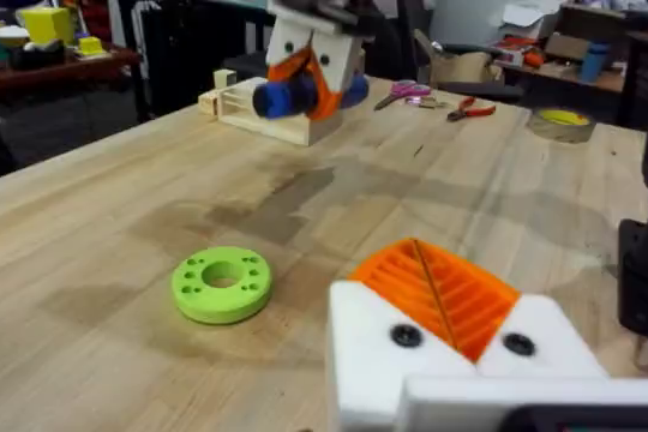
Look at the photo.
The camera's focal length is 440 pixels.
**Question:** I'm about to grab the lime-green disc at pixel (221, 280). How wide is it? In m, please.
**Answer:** 0.084 meters.

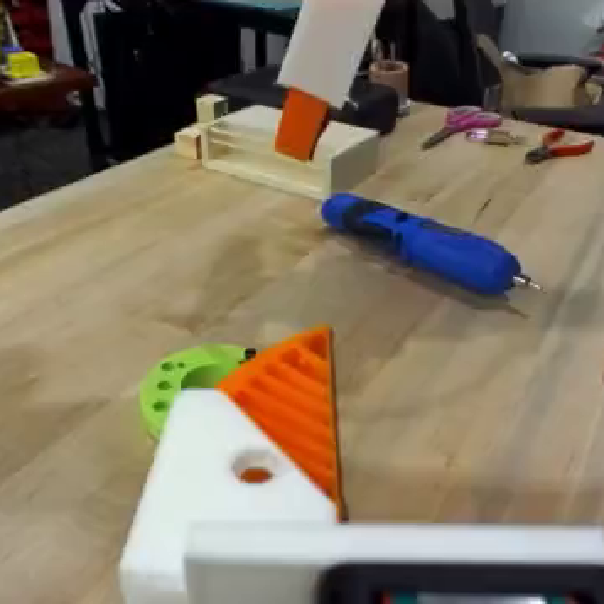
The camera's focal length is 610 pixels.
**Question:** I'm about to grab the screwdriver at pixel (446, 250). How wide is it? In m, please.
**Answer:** 0.041 meters.

